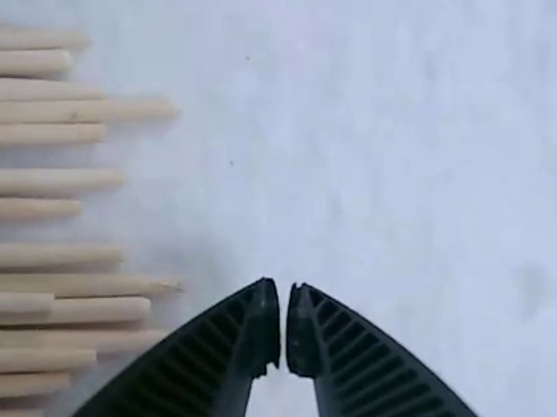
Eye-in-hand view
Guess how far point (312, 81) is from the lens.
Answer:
0.165m
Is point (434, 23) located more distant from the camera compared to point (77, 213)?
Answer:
yes
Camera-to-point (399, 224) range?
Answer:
0.161m
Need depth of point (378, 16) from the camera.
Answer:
0.172m
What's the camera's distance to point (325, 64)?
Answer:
0.166m
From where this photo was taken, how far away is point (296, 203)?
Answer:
0.158m
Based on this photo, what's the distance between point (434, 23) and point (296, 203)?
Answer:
0.069m
